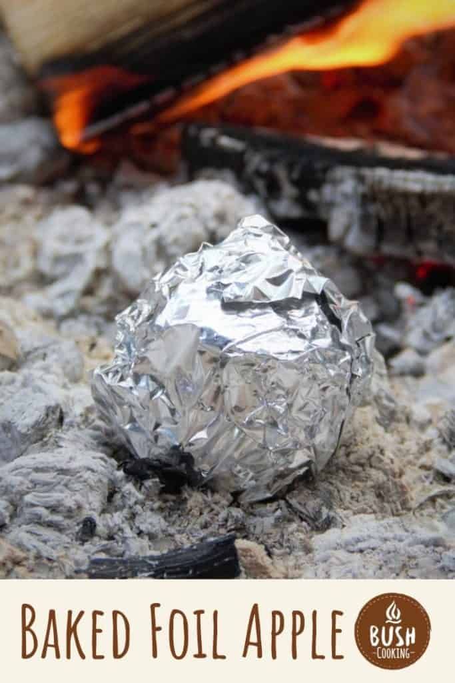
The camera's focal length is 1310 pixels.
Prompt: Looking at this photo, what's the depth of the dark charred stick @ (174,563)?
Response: About 40.0 cm

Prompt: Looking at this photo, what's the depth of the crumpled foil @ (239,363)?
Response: About 41.0 cm

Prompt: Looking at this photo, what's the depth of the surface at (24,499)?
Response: About 41.3 cm

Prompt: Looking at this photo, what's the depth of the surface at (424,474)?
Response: About 45.7 cm

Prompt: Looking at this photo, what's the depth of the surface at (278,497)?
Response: About 43.6 cm

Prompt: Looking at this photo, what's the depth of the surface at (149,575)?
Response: About 39.7 cm

